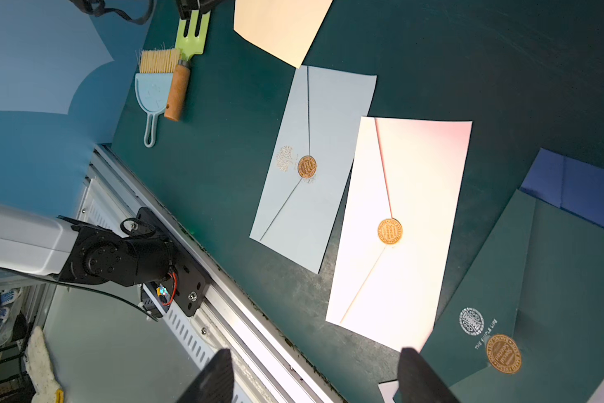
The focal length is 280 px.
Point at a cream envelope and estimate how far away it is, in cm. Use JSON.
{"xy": [410, 155], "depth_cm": 28.6}
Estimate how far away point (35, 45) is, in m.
0.454
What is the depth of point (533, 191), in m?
0.237
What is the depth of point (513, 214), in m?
0.241
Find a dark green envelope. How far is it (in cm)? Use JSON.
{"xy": [567, 288], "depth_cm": 22.4}
